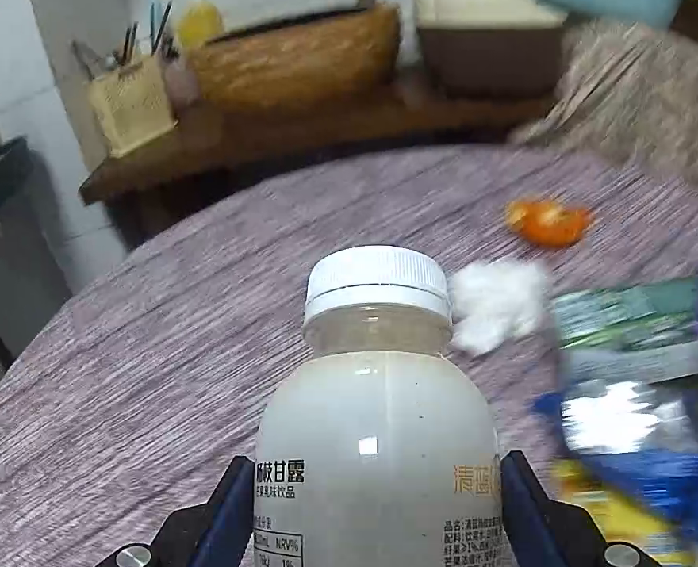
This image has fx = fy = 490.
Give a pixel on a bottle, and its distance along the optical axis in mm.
column 377, row 519, 84 mm

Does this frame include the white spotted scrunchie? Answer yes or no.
no

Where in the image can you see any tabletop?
column 124, row 377

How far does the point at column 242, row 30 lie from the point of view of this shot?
around 950 mm

